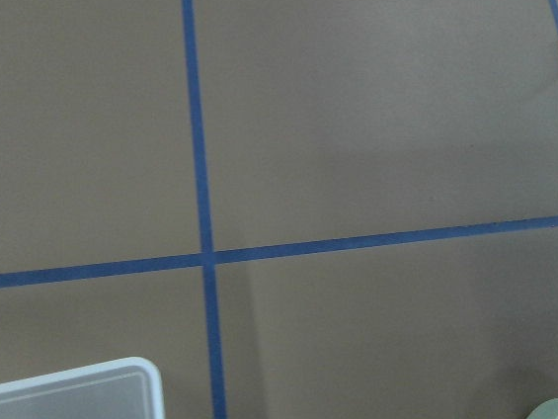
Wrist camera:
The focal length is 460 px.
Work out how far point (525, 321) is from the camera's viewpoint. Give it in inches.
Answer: It's roughly 16.0 in from the lens.
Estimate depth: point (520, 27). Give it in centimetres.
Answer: The camera is 48.9 cm from point (520, 27).
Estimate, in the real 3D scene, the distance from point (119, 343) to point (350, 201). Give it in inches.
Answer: Straight line: 8.5 in.
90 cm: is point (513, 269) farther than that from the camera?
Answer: no
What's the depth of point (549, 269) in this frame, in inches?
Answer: I'd say 16.7 in.
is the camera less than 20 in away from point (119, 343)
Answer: yes
